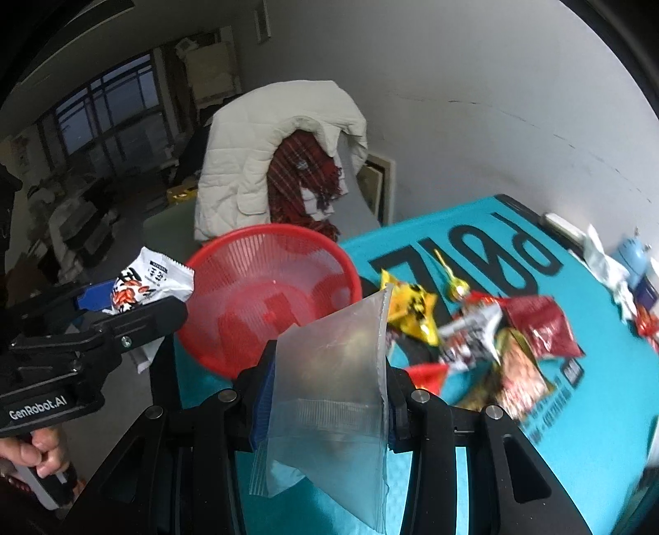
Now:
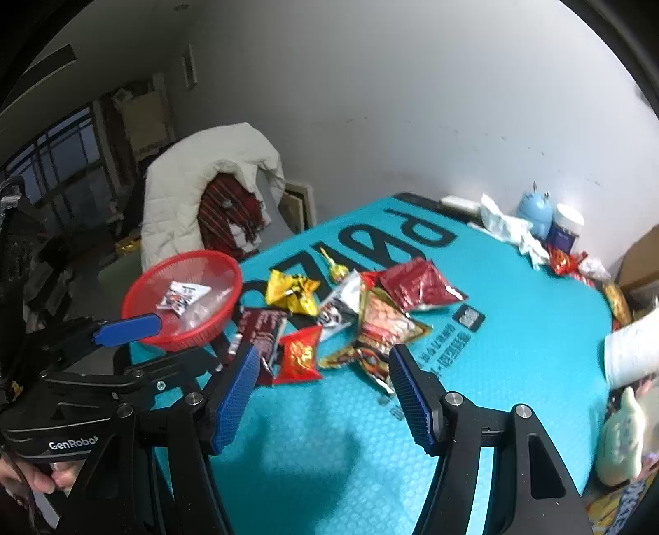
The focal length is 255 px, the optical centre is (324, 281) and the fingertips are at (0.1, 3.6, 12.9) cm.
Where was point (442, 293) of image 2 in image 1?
[566, 344]
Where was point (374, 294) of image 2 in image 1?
[514, 339]
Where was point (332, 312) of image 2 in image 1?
[462, 351]
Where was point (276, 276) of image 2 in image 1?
[387, 281]
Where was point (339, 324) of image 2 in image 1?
[466, 366]
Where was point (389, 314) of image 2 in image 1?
[529, 371]
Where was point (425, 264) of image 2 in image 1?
[555, 305]
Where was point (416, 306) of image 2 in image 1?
[542, 355]
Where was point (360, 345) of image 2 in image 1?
[493, 403]
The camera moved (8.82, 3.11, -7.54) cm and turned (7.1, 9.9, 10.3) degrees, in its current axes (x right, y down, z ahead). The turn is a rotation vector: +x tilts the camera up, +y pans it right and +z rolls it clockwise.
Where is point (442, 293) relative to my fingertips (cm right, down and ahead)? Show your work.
In image 1: (566, 344)
Lens distortion: too large to triangulate
Estimated depth: about 27.2 cm
Right of the camera: about 13.7 cm
Down from the camera: about 1.4 cm
Offset = (right, down, depth) - fingertips = (13.7, 1.4, 27.2) - (0.1, 3.6, 12.9) = (13.6, -2.2, 14.3) cm
Would the fingertips close on that exact spot? no
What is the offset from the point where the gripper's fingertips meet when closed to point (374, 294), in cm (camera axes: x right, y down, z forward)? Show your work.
In image 1: (514, 339)
Lens distortion: too large to triangulate
Estimated depth: about 26.5 cm
Right of the camera = (x - centre x) * depth / focal length = (374 - 324) * 26.5 / 255 = 5.2 cm
Down from the camera = (y - centre y) * depth / focal length = (294 - 281) * 26.5 / 255 = 1.4 cm
Offset = (right, down, depth) - fingertips = (5.2, 1.4, 26.5) - (0.1, 3.6, 12.9) = (5.1, -2.2, 13.6) cm
Would the fingertips close on that exact spot? no
